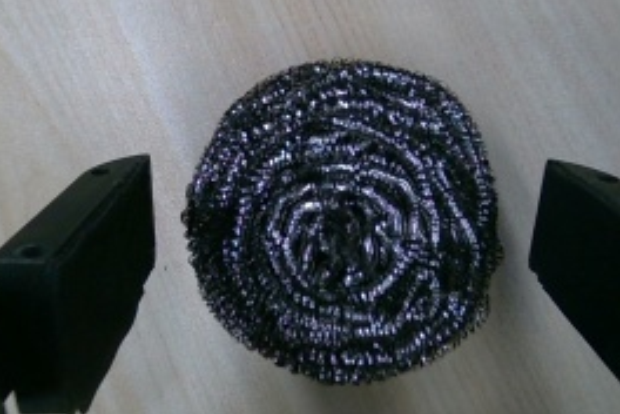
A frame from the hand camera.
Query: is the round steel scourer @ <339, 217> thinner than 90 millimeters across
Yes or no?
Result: Yes
